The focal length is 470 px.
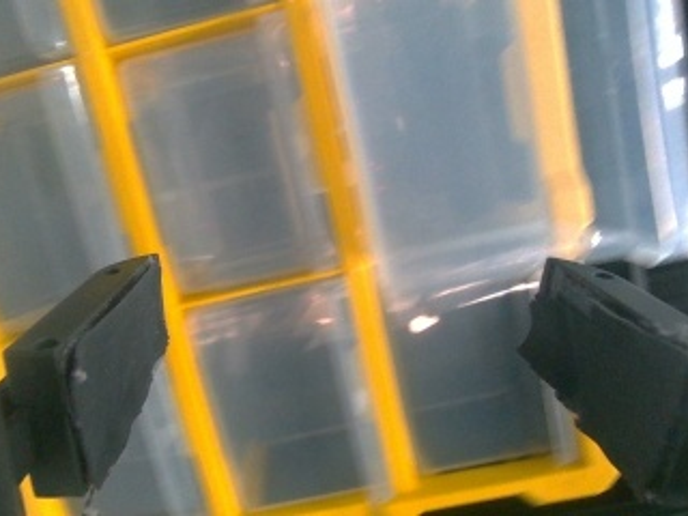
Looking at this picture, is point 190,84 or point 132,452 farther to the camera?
point 132,452

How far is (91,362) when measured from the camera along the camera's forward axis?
0.07 m

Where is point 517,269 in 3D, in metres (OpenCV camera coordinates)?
(0.082, 0.006, 0.234)

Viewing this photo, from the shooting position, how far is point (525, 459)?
25.3 centimetres

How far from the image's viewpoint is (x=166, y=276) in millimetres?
220

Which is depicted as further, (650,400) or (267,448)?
(267,448)

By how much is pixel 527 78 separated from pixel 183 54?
0.15 metres

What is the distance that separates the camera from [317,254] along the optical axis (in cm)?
22.0

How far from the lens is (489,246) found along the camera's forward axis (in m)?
0.23

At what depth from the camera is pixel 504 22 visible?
0.21m

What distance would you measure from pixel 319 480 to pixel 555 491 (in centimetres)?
12.0

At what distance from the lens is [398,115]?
21.9cm

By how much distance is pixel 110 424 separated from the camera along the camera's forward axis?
72mm

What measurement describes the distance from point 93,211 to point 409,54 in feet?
0.53

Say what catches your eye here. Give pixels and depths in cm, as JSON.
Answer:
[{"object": "pulled-out drawer", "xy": [491, 130], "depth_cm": 22.1}]

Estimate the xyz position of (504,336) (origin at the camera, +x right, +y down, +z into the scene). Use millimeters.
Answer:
(79, 39, 240)

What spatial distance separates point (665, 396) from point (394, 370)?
0.564 ft
